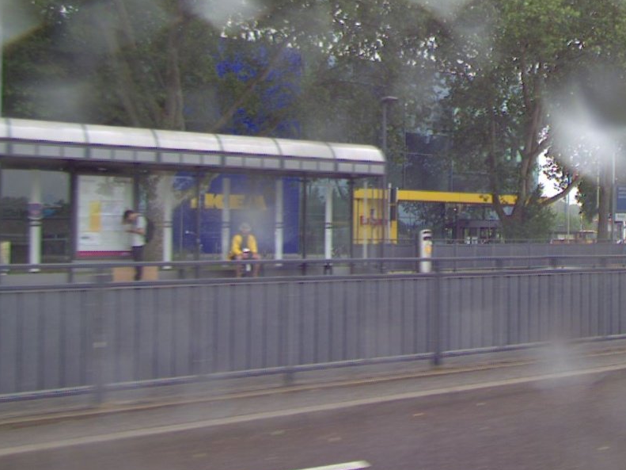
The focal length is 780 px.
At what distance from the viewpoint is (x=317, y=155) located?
18.5 meters

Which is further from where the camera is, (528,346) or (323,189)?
(323,189)

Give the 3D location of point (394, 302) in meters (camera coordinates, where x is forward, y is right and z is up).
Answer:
(6.79, 0.72, -0.56)

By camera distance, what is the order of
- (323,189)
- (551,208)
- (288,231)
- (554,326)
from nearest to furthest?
(554,326) < (323,189) < (551,208) < (288,231)

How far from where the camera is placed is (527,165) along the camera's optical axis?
38536 millimetres

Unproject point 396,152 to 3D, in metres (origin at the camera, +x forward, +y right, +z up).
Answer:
(33.73, 3.68, 3.46)

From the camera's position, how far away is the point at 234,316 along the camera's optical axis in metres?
6.16

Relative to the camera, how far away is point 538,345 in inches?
296

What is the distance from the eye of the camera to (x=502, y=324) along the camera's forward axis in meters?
7.23

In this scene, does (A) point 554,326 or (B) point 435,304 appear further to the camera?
(A) point 554,326

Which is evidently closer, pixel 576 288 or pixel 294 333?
pixel 294 333

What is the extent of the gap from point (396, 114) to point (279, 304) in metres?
27.5

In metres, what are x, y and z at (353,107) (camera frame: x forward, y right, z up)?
(33.53, 1.81, 5.26)

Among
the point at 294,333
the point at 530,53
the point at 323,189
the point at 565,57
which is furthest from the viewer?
the point at 565,57

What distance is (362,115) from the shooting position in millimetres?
33964

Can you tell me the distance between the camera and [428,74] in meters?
34.8

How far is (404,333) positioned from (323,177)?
45.8 ft

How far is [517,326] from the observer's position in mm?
7342

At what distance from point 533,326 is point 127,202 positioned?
485 inches

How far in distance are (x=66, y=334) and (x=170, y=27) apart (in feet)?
86.7

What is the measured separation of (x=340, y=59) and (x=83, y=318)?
3041 cm

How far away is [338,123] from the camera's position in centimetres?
3747

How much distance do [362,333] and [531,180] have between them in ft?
111
